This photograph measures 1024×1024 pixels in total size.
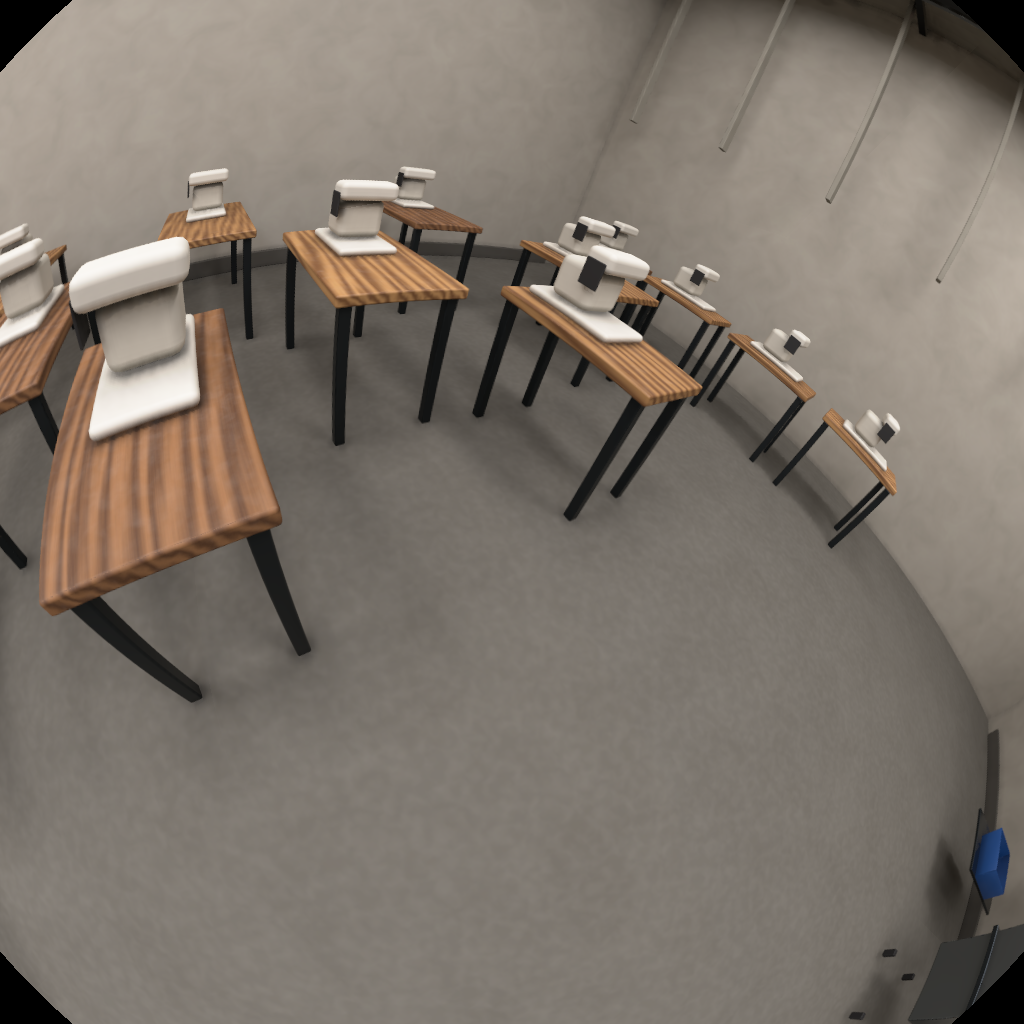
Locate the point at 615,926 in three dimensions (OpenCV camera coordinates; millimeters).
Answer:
(319, 1278, 756)

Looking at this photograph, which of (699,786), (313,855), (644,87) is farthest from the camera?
(644,87)

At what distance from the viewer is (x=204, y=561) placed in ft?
3.776

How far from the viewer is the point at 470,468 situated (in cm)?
183.3

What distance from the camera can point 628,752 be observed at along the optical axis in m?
1.183

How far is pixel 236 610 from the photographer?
1.097 m

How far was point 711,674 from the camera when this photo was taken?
1477 millimetres

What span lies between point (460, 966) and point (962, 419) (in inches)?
194.06

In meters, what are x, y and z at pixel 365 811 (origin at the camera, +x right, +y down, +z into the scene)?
(-0.404, 0.827, 0.860)

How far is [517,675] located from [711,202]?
4841 millimetres

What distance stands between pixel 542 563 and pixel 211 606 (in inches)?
49.06

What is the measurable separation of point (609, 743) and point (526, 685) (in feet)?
1.165

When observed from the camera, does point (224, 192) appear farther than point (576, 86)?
No

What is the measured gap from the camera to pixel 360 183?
125.1 cm

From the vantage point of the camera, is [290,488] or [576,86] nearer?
[290,488]

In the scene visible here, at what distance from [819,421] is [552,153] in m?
4.274

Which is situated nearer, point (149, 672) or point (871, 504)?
point (149, 672)

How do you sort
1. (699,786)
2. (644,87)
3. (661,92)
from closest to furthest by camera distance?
(699,786) → (644,87) → (661,92)

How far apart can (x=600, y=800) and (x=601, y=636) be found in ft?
2.011

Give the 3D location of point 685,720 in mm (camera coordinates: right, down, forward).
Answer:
(660, 793, 1311)

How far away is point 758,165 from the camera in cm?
254.4

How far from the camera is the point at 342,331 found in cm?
127.4

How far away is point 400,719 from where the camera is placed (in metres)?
1.071
